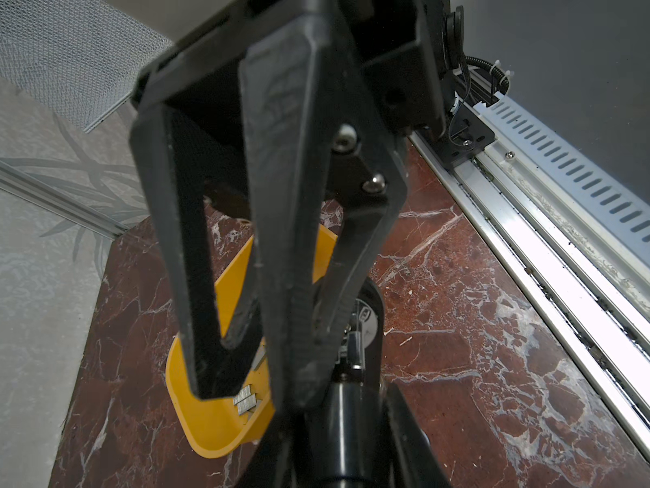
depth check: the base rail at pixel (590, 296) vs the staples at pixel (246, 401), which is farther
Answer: The staples is farther.
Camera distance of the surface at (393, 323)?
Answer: Approximately 12 inches.
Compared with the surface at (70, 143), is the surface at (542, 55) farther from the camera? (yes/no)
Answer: No.
